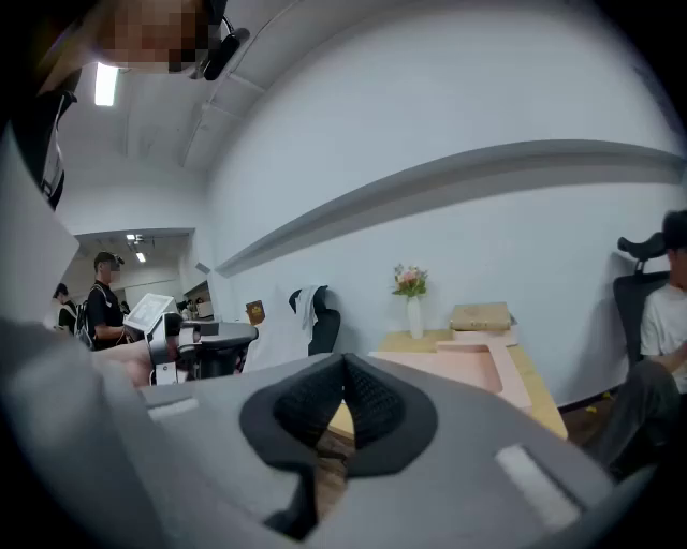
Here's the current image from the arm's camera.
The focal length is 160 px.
the surface at (456, 337) range from camera: 54 centimeters
range to the surface at (433, 192): 71 centimeters
farther-by the surface at (290, 240) vs the surface at (324, 329): 39 centimeters
